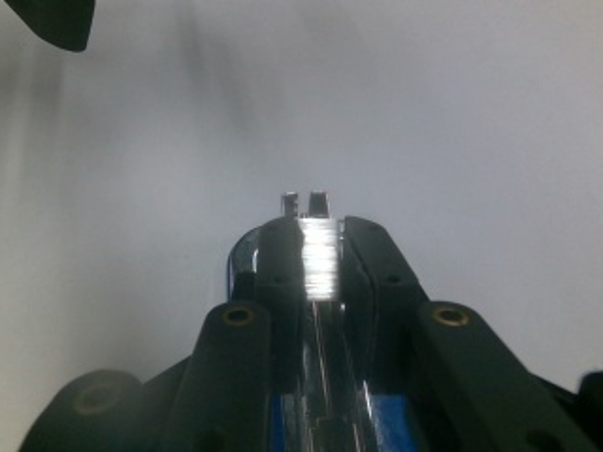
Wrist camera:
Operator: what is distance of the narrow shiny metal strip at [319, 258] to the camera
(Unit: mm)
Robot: 96 mm
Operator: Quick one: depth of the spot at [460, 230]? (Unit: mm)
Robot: 169 mm
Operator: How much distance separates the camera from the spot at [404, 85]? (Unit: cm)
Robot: 21.4 cm
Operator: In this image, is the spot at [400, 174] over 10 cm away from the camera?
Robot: yep
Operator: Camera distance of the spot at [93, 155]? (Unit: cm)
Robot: 18.9 cm
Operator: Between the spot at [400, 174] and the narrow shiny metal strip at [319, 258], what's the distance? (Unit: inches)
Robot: 4.0 in
